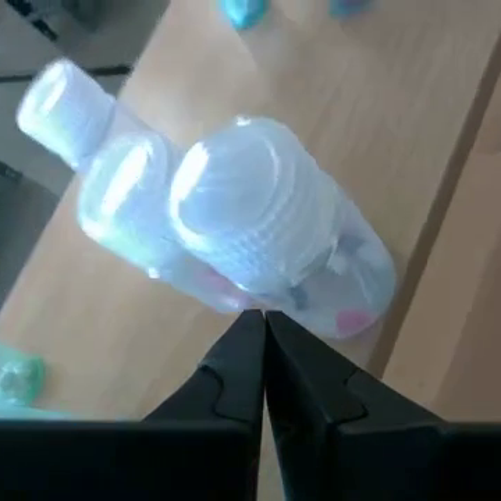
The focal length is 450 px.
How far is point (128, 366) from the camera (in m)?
0.167
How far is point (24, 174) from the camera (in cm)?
274.0
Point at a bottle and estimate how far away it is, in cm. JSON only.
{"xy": [269, 221], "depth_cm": 9.9}
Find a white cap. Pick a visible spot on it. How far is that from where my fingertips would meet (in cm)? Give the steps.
Where the fingertips would meet: pixel (271, 333), depth ≈ 11.0 cm
White cap: pixel (67, 106), depth ≈ 16.5 cm
Ahead = object depth − fingertip depth = 16.5 − 11.0 = 5.5 cm
Right of the fingertips ≈ -7.0 cm
Down from the fingertips ≈ -7.3 cm
Straight-line distance = √(ahead² + right² + down²) = √(5.5² + (-7.0)² + (-7.3)²) = 11.5 cm
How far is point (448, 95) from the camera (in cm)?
13.6
